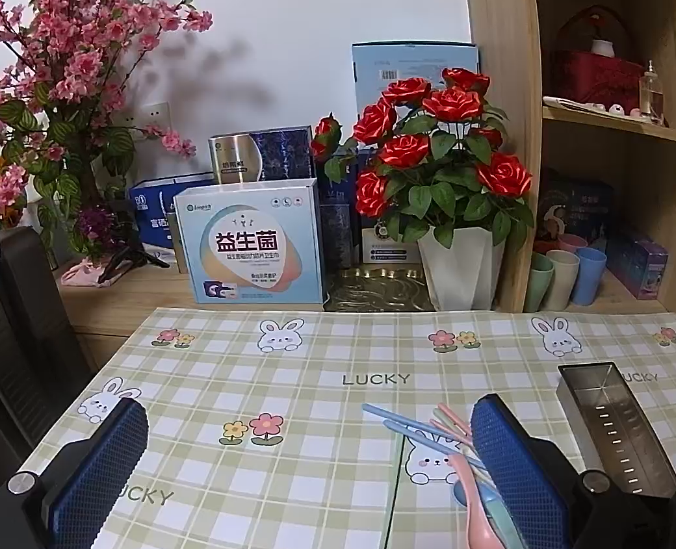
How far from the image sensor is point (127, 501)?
13.44 inches

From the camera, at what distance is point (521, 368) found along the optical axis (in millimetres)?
530

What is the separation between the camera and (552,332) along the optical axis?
1.945 feet

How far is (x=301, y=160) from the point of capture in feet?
2.535

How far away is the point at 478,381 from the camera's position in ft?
1.684

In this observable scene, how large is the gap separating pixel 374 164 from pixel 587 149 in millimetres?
632

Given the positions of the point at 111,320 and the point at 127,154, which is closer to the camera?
the point at 111,320

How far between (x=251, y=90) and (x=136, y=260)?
1.809 feet

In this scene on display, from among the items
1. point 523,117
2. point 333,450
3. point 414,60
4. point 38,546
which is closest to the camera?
point 38,546

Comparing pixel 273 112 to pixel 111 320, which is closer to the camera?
pixel 111 320

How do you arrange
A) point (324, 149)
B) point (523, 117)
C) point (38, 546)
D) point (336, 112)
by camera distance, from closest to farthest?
point (38, 546), point (523, 117), point (324, 149), point (336, 112)

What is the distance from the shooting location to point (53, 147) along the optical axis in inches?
28.46

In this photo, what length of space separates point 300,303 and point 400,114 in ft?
1.335

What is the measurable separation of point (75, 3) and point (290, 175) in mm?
729

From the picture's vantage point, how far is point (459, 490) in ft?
1.181

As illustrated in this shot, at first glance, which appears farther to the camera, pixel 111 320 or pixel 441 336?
pixel 111 320

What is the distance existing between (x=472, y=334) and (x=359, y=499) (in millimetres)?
343

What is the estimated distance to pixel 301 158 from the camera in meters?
0.770

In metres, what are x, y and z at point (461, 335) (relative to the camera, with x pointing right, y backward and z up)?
(0.199, -0.614, -0.096)

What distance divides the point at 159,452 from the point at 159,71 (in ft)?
3.007

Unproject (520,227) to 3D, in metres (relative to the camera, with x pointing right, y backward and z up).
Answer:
(0.263, -0.533, 0.069)

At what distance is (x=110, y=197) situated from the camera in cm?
92.7

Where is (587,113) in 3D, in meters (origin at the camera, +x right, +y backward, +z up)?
(0.356, -0.453, 0.227)
